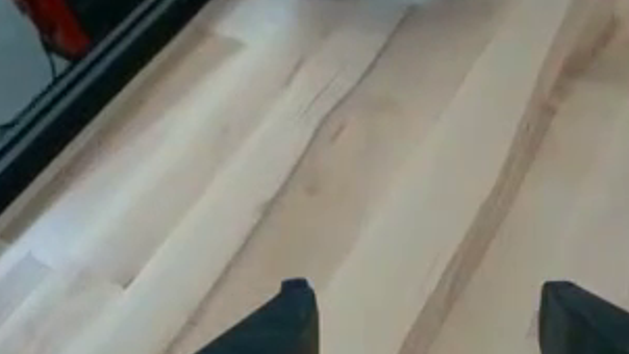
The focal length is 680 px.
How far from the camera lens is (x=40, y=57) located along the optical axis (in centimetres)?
181.4

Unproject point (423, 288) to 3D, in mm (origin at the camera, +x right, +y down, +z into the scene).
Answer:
(49, 49, 295)

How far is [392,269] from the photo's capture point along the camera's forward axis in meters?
0.304

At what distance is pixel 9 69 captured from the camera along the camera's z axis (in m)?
1.817

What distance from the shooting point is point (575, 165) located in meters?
0.316

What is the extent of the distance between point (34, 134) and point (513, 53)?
267mm

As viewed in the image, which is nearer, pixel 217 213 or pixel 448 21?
pixel 217 213

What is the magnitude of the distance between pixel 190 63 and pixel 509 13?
19.2cm

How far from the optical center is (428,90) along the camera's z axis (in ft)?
1.195

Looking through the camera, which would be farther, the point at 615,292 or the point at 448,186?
the point at 448,186

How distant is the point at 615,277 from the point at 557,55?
0.450 ft

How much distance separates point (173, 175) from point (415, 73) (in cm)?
14.2

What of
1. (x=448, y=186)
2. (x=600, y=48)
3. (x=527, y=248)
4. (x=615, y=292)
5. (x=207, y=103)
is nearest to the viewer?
(x=615, y=292)

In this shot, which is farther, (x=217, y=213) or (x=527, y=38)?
(x=527, y=38)

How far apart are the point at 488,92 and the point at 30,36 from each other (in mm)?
1779

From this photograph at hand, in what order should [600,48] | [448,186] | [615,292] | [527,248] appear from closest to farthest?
[615,292] < [527,248] < [448,186] < [600,48]

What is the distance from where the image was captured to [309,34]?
411 mm

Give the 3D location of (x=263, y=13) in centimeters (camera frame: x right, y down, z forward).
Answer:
(-3.1, -10.3, 43.1)

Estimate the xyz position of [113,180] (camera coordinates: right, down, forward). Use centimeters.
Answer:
(-10.7, 0.2, 37.2)

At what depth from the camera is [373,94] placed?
1.215 feet

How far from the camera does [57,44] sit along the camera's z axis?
1.675m

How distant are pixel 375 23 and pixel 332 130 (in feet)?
0.276

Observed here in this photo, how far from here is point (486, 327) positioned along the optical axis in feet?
0.912
